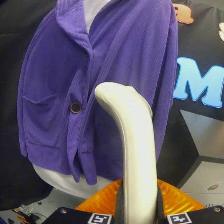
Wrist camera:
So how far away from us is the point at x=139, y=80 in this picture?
It's 24.1 cm away.
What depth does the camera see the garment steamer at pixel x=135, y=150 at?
The depth is 11.3 cm.
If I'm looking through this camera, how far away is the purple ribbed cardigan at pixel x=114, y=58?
22.2 cm from the camera.
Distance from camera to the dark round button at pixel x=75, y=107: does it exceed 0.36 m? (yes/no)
No.
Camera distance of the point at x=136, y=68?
Roughly 23.5 cm from the viewpoint.
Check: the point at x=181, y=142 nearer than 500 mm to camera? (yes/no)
Yes.
